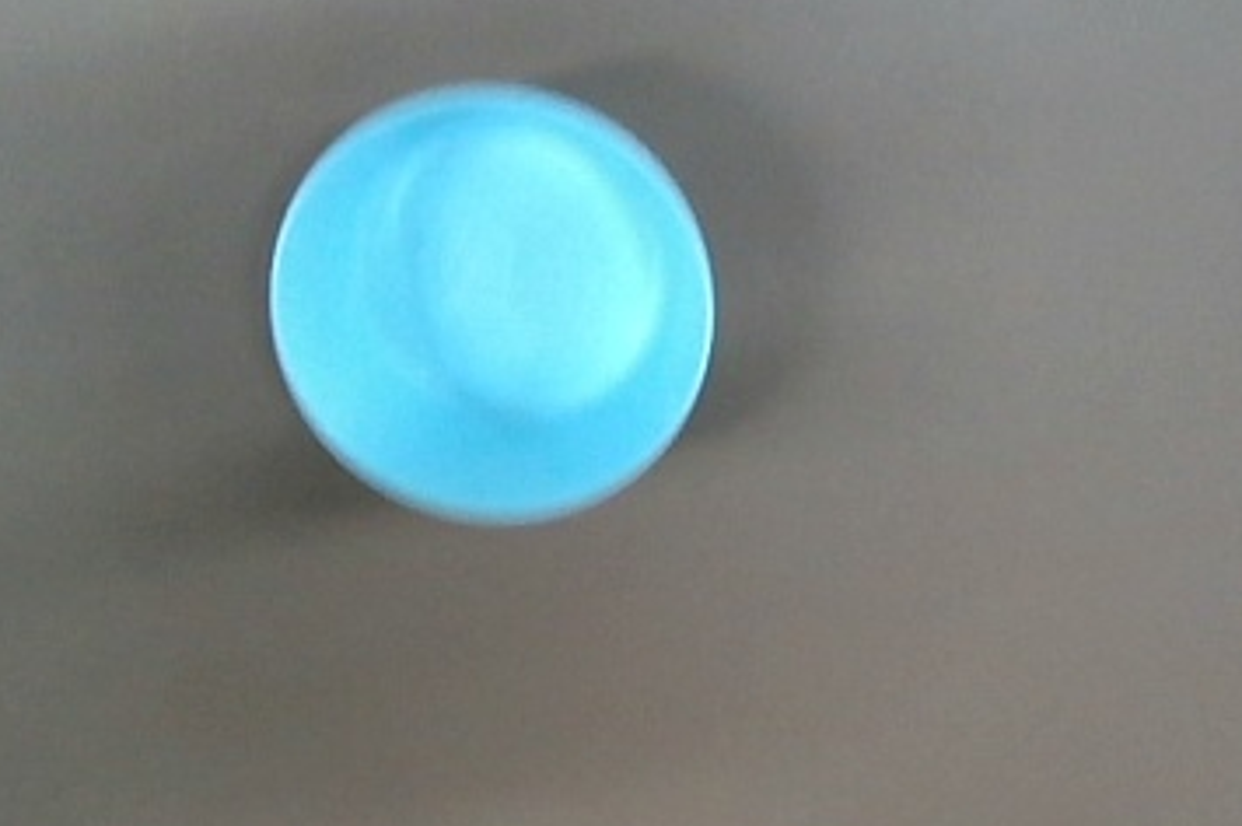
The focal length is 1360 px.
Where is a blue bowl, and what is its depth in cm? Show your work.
Location: (495, 292)
Endpoints: (271, 304), (711, 304)
Size in pixels = 711 - 271 = 440 px
Actual size: about 12.1 cm
Depth = focal length * actual size / size in pixels = 1360 * 12.1 / 440 = 37.4 cm
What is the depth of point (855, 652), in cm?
45.4
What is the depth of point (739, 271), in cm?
40.6
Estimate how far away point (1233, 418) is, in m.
0.425
